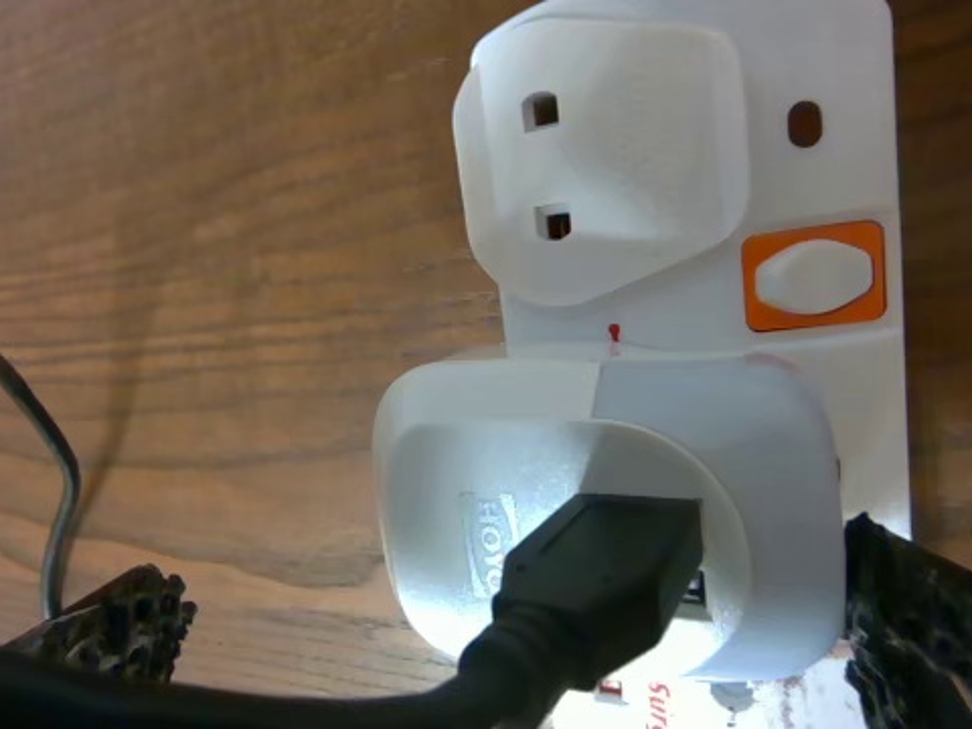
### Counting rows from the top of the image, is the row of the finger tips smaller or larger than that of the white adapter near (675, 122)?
larger

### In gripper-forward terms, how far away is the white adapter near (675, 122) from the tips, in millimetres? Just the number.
34

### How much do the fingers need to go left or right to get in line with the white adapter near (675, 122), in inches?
1.2 right

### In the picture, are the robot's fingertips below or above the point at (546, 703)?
above

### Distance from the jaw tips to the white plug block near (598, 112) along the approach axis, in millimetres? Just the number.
40

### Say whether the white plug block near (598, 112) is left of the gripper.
no

